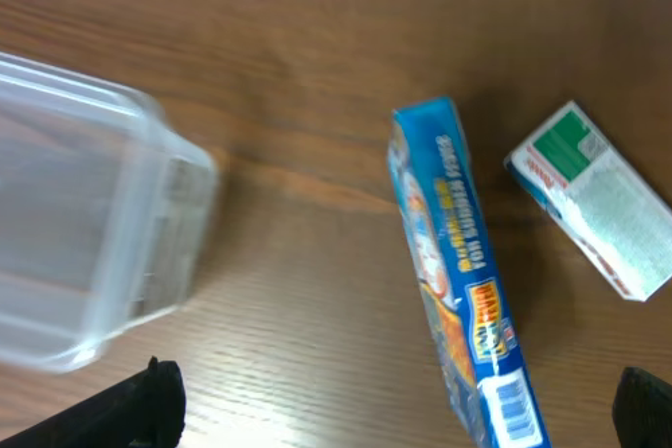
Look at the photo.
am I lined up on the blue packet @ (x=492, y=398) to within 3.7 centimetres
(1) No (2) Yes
1
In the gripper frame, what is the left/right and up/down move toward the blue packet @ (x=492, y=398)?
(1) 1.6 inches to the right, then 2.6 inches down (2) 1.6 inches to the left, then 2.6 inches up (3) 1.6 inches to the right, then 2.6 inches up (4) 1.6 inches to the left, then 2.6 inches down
1
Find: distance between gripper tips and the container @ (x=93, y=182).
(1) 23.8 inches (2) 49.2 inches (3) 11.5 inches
3
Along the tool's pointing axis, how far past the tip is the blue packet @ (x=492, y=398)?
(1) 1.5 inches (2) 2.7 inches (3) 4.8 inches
2
